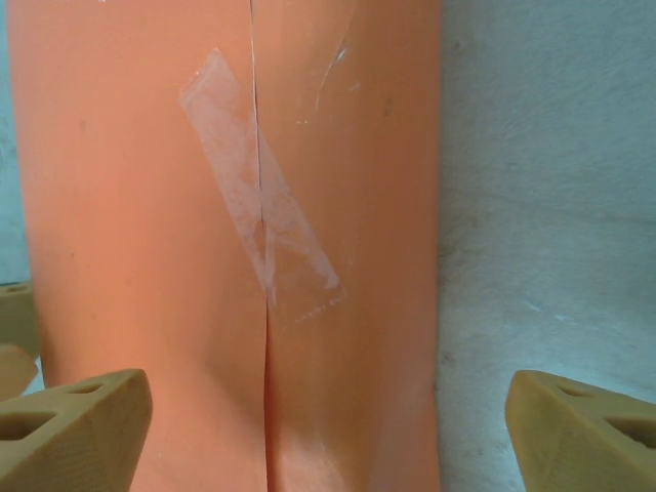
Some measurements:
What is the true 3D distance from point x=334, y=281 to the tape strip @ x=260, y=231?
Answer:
2.0cm
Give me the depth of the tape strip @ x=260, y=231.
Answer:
9.1cm
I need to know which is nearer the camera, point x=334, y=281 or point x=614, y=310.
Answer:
Point x=334, y=281
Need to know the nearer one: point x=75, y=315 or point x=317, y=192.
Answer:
Point x=317, y=192
